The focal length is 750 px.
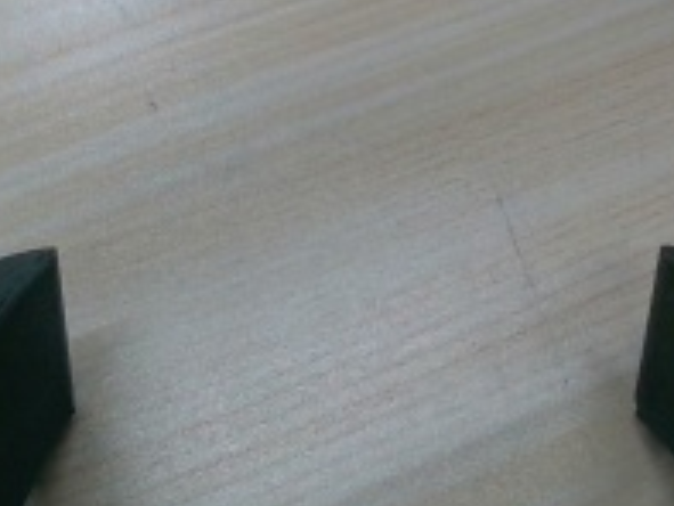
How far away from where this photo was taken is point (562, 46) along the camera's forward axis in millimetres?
137

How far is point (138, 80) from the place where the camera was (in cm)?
12.8

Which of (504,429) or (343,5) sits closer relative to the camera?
(504,429)

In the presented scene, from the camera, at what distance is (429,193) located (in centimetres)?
12.0

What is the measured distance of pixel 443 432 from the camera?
4.02 inches

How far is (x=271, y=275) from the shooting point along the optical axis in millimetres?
112

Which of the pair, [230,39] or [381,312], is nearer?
[381,312]

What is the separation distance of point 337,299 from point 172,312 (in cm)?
2.4

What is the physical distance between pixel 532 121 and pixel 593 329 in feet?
0.126

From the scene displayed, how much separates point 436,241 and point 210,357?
0.039 m

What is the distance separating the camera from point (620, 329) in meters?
0.111

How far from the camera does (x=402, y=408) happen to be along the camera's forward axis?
103mm

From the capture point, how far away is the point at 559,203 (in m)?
0.121

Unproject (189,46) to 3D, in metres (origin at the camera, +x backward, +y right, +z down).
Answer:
(-0.132, -0.027, -0.037)

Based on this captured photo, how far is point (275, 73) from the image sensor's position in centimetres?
13.0

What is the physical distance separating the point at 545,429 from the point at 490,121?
0.173ft

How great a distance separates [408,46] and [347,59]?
1.2cm

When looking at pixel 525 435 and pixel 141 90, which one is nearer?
pixel 525 435

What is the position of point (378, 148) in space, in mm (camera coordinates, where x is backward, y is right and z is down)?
(-124, 7, -17)

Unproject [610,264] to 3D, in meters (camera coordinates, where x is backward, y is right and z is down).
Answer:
(-0.116, 0.042, 0.002)

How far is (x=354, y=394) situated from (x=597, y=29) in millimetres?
84
